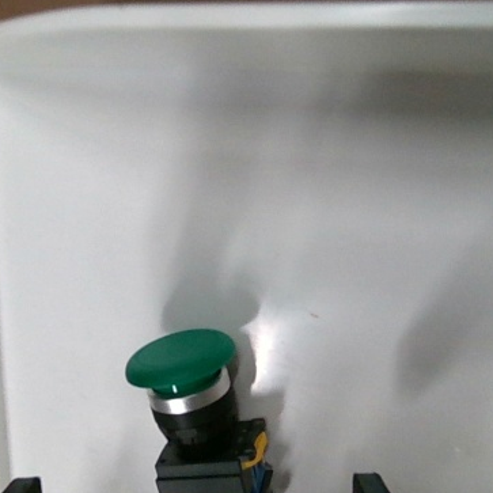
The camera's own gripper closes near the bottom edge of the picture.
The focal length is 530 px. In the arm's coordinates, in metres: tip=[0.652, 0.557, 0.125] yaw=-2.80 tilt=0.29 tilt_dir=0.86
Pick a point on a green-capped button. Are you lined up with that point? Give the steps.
Green-capped button: at (179, 363)
Where the gripper would land: (231, 420)
Offset right in the picture ~ -0.018 m
Offset up in the picture ~ 0.025 m
Picture right, in the arm's axes = (cos(yaw), sin(yaw)) = (cos(-2.80), sin(-2.80)) = (-0.942, -0.335)
Picture up, in the arm's axes = (-sin(yaw), cos(yaw)) = (0.335, -0.942)
Move = offset right * picture right + offset up * picture up = -0.018 * (-0.942, -0.335) + 0.025 * (0.335, -0.942) = (0.025, -0.018) m
Goal = tip + move = (0.652, 0.557) + (0.025, -0.018) = (0.677, 0.539) m
Length of the move = sqrt(0.025**2 + (-0.018)**2) = 0.031 m
Lined up (within 0.02 m)? 0.031 >= 0.02, so no
